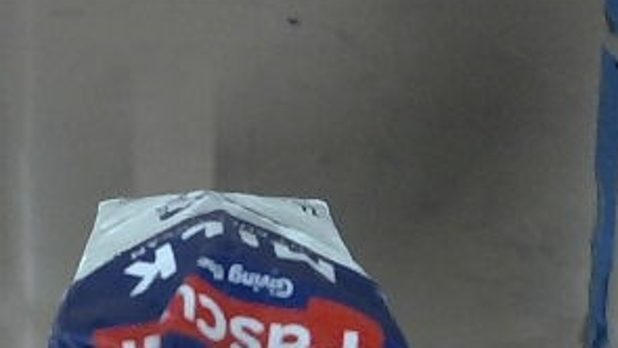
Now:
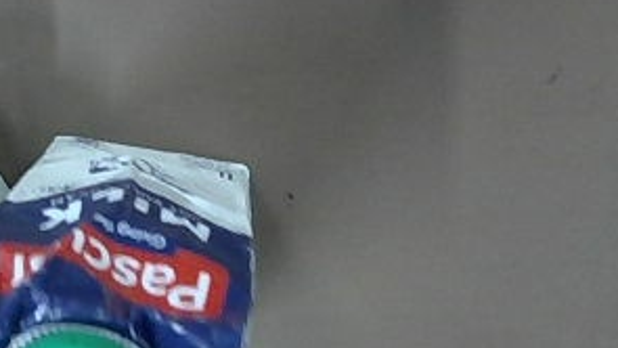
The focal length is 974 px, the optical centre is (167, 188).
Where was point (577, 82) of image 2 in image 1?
out of view
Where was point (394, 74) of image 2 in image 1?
out of view
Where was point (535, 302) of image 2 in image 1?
out of view
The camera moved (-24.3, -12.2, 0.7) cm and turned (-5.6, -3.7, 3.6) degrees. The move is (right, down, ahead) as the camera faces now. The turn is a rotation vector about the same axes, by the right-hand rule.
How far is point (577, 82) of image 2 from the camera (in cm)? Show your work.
Match in image 1: out of view, so can't triangulate
Estimated depth ≈ 36.4 cm
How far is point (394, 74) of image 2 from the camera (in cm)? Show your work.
Match in image 1: out of view, so can't triangulate
Estimated depth ≈ 36.6 cm
